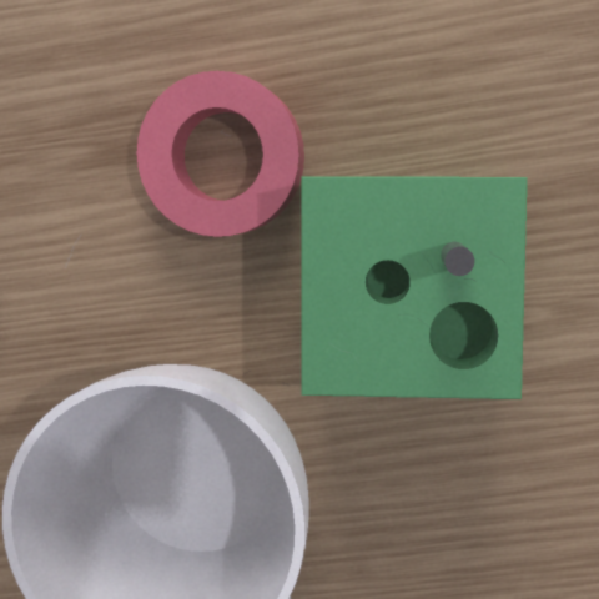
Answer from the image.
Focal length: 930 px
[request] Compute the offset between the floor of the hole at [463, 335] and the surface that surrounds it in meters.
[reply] 0.018
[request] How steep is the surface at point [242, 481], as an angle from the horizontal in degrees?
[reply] 0
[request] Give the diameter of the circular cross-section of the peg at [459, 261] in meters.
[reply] 0.008
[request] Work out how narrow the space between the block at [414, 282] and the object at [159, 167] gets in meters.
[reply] 0.007
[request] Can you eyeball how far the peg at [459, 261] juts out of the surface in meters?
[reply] 0.028
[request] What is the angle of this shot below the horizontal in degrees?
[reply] 81
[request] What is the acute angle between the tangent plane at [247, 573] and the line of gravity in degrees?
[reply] 15
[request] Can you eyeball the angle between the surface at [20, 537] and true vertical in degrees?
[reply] 1
